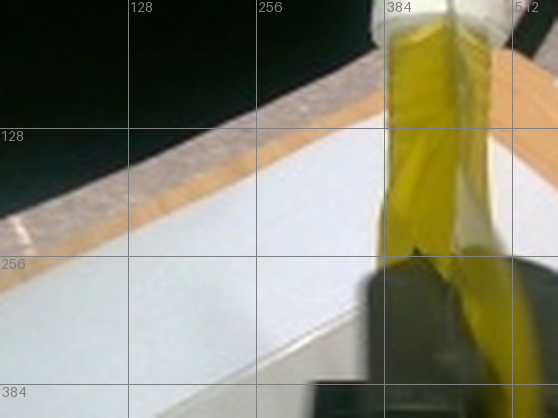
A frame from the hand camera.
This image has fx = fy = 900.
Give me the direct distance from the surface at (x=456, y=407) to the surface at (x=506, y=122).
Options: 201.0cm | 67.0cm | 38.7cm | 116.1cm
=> 38.7cm
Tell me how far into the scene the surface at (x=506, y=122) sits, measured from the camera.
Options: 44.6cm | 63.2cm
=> 44.6cm
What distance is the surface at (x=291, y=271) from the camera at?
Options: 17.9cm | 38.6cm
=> 38.6cm
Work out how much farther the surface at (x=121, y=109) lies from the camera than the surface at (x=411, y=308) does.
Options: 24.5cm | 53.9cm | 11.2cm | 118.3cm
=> 118.3cm
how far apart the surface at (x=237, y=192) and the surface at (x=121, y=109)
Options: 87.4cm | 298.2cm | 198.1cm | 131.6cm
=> 87.4cm
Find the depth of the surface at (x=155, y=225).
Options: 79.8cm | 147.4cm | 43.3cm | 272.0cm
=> 43.3cm
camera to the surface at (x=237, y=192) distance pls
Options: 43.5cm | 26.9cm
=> 43.5cm
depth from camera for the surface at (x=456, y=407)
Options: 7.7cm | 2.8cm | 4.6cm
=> 7.7cm
